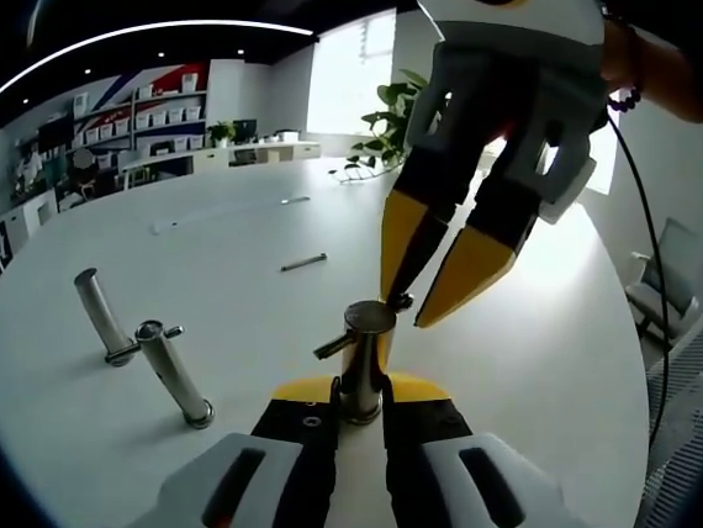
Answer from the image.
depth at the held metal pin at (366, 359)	98 mm
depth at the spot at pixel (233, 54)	3593 mm
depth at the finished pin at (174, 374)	82 mm
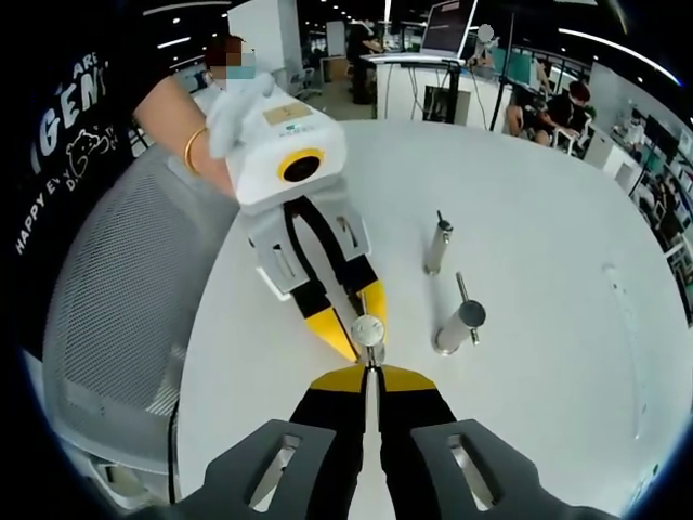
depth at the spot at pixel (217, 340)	188 mm
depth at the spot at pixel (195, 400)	150 mm
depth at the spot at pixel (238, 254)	252 mm
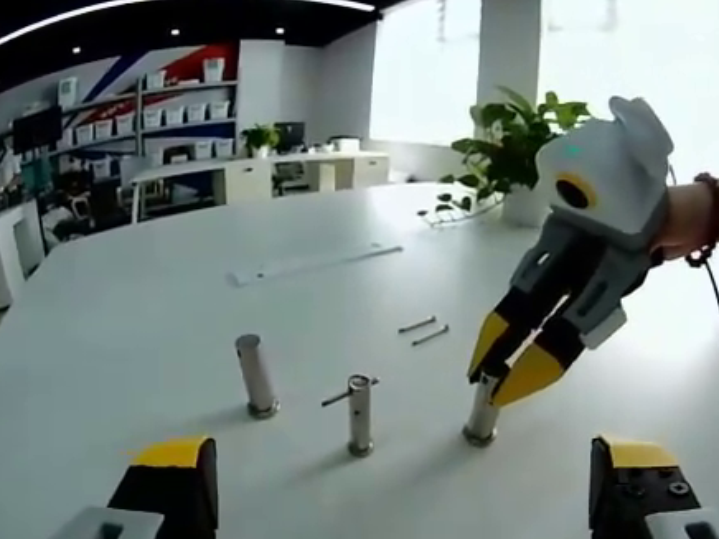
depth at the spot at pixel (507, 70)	2446 mm
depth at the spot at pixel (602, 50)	1703 mm
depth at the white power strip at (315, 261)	553 mm
